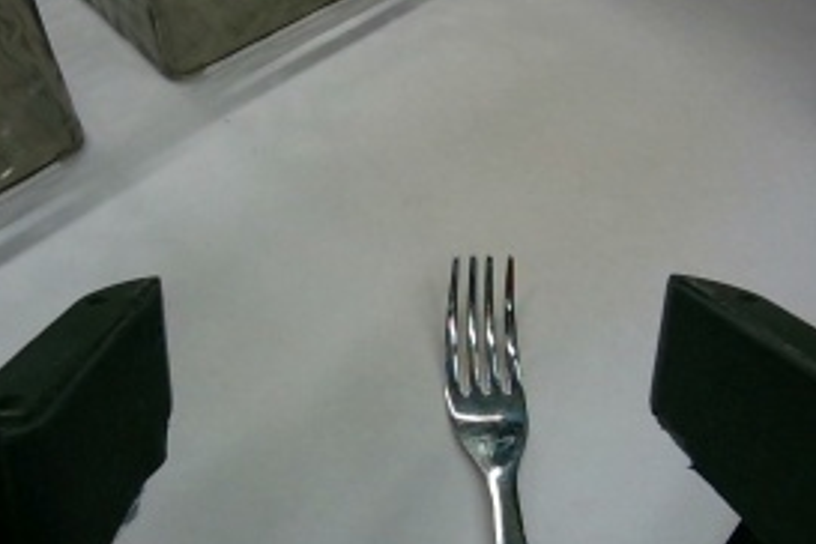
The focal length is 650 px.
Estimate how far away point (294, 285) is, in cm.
21.7
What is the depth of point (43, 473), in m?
0.065
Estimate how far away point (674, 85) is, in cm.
28.5
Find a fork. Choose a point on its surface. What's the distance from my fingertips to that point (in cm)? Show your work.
Where the fingertips would meet: pixel (416, 310), depth ≈ 11.4 cm
Fork: pixel (485, 408), depth ≈ 19.7 cm
Ahead = object depth - fingertip depth = 19.7 - 11.4 = 8.3 cm
Right of the fingertips ≈ 2.8 cm
Down from the fingertips ≈ 3.5 cm
Total distance = √(ahead² + right² + down²) = √(8.3² + 2.8² + 3.5²) = 9.4 cm
